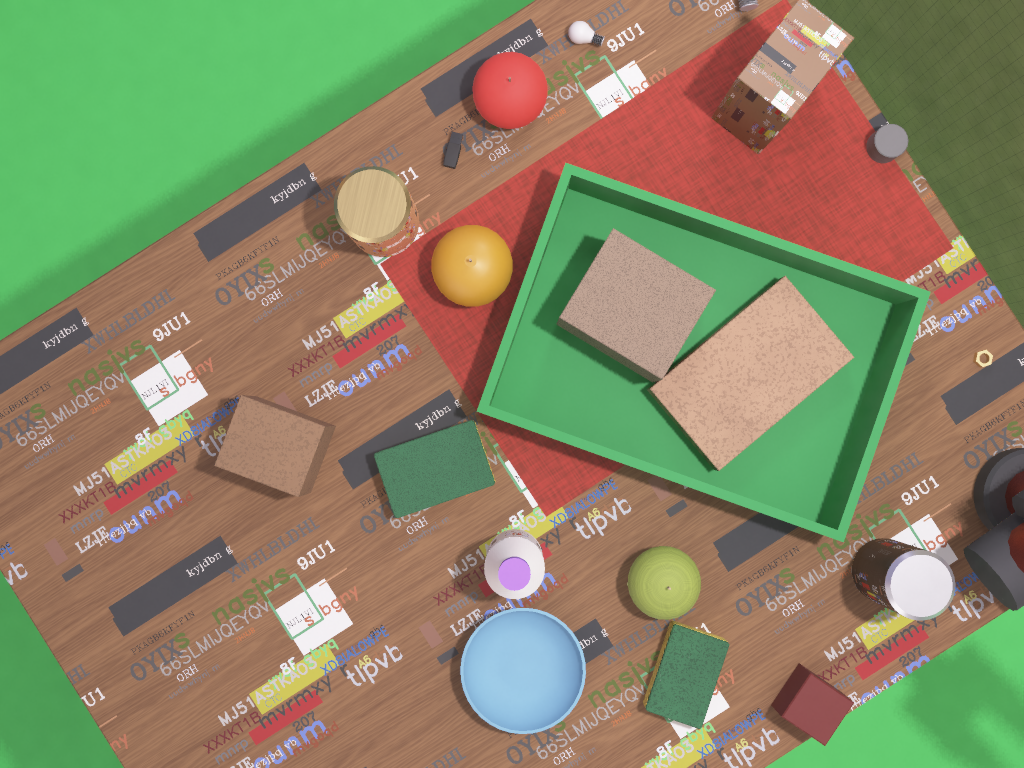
Are the camera and the can at [376, 211] separated by more than 0.67m? Yes or no?
Answer:
Yes
Find the distance between the bottle at [514, 564] and the camera.
Answer:
1.1m
From pixel [864, 418], how far is the can at [376, 211]?
Answer:
0.5m
Depth of the bulb at [584, 34] from the viewer?
Answer:
1.3m
The box at [635, 306] — depth?
Answer:
1.2m
What's the distance from my viewpoint to pixel [174, 119]?
Answer:
2.0m
Depth of pixel [682, 552] from the viewer?
Answer:
1.2m
